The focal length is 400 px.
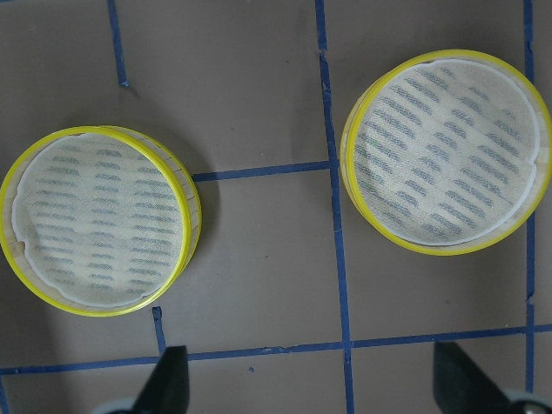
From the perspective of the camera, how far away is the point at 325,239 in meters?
0.514

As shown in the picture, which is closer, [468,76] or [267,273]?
[468,76]

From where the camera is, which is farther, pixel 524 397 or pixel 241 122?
pixel 524 397

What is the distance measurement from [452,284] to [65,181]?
0.495m

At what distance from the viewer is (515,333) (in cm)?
52.4

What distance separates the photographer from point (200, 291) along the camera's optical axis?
530 mm

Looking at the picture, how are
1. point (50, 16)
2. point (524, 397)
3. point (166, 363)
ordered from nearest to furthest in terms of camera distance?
point (166, 363), point (50, 16), point (524, 397)

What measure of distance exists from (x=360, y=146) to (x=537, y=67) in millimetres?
231

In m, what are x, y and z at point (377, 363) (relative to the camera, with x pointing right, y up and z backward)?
(0.135, -0.209, -0.538)

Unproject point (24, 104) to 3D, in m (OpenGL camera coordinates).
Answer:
(-0.309, 0.126, -0.498)

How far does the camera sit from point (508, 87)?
0.440 metres

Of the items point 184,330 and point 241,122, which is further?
point 184,330

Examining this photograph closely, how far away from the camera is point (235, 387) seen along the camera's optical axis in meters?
0.551

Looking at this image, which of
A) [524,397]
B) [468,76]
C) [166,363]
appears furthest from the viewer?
[524,397]

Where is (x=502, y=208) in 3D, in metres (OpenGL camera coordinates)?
(0.267, -0.002, -0.475)

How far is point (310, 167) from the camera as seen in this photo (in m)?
0.500

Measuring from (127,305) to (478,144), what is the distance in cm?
45.3

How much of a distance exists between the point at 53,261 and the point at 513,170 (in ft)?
1.839

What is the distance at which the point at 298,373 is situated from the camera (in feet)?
1.785

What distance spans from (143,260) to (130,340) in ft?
0.424

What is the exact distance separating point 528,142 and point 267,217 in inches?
12.38

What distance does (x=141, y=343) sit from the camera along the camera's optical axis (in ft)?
1.789

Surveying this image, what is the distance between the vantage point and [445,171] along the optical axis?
1.550 ft
